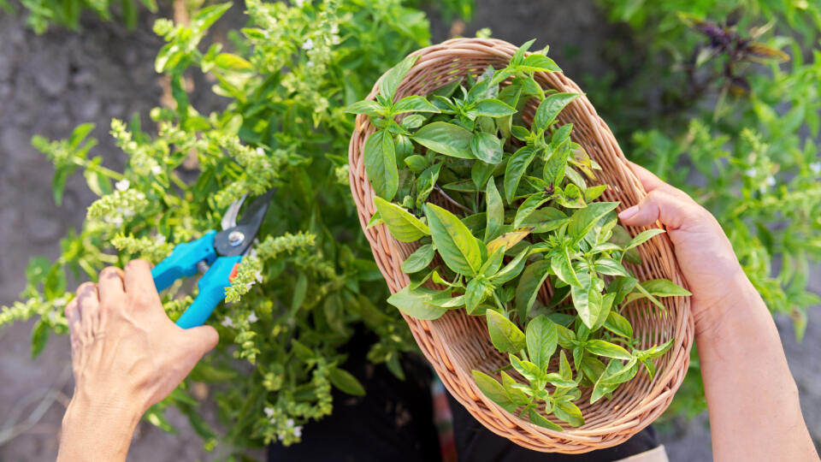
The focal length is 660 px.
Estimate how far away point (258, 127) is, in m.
0.627
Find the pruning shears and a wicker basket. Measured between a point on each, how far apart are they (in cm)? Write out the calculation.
Pruning shears: pixel (213, 258), depth ≈ 57.6 cm
Wicker basket: pixel (472, 336), depth ≈ 54.8 cm
Gap in the image plane ≈ 23.3 cm
Depth gap = 57.6 - 54.8 = 2.8 cm
Straight-line distance = √(gap in the image plane² + depth gap²) = √(23.3² + 2.8²) = 23.5 cm
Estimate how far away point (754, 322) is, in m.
0.519
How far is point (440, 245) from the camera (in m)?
0.469
